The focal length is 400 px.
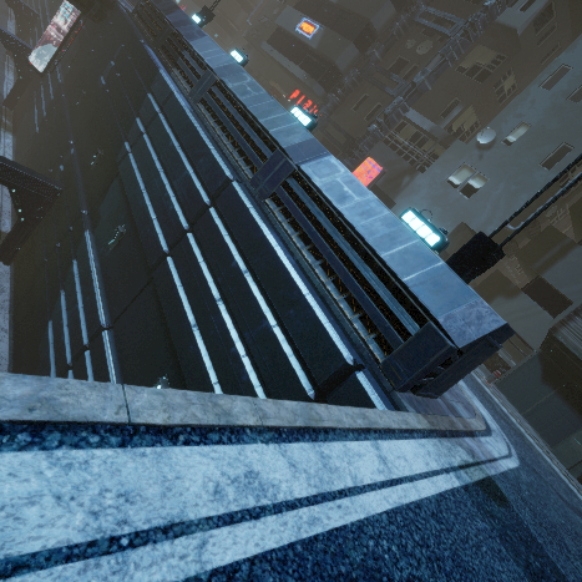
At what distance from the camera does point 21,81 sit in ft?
92.1

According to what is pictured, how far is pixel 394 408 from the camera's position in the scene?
6629 millimetres

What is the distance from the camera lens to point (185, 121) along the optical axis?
40.9 ft

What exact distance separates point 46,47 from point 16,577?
3761 centimetres

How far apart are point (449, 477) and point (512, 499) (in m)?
2.36

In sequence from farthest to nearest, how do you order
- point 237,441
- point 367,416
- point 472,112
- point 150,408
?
point 472,112 > point 367,416 > point 237,441 > point 150,408

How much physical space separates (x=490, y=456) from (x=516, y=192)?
14141 mm

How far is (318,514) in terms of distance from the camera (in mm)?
3201

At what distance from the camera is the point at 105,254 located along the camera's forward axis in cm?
1366

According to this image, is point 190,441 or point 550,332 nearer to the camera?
point 190,441

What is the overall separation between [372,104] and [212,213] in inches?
737

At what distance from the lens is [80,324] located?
42.2ft

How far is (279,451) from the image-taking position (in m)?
3.42

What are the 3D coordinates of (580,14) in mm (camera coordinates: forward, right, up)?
(20193, 15336, 14716)

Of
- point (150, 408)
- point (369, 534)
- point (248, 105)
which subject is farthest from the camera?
point (248, 105)

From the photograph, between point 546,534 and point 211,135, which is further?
point 211,135

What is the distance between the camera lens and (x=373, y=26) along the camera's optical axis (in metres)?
22.8

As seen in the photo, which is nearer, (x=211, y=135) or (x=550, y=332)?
(x=211, y=135)

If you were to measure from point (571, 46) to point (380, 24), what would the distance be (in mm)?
10128

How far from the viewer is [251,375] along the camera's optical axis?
8.07 metres

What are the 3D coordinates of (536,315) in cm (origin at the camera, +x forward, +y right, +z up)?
(1781, 1073, -101)

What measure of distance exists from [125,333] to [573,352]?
1486 cm

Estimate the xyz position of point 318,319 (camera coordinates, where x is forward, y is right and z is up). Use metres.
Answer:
(7.42, 0.50, -0.49)
